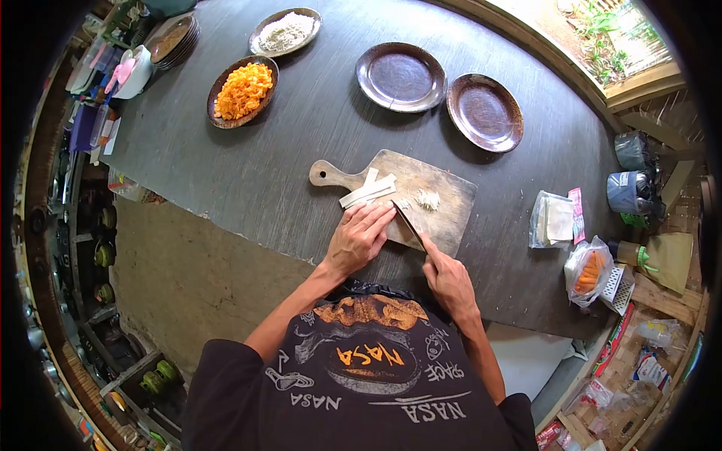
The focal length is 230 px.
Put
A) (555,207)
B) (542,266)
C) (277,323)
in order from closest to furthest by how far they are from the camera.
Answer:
1. (277,323)
2. (555,207)
3. (542,266)

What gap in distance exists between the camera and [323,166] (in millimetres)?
419

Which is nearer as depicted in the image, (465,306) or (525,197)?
(465,306)

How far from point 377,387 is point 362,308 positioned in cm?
15.7

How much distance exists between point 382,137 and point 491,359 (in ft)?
1.595

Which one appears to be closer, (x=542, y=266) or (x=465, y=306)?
(x=465, y=306)

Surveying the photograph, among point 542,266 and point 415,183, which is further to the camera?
point 542,266

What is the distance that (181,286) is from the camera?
59.26 inches

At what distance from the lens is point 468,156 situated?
0.428 metres

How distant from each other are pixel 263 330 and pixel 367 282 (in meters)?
0.222

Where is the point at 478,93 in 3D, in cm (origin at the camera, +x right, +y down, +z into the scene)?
(25.8, -31.6, 40.1)

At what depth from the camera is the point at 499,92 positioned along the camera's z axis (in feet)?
1.285

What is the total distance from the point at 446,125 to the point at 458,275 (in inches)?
11.89

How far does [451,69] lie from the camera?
0.403 meters

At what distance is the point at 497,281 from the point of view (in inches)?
18.22

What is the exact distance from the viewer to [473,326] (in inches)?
13.98

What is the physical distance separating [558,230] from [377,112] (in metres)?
0.509

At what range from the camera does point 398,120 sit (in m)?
0.419

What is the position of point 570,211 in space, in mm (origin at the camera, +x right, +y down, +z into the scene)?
(530, -59, 414)

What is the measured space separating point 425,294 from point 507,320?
265mm

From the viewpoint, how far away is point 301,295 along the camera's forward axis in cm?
39.2

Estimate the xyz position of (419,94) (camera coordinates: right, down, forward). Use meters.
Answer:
(0.114, -0.290, 0.404)

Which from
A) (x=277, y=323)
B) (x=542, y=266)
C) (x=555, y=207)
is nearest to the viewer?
(x=277, y=323)
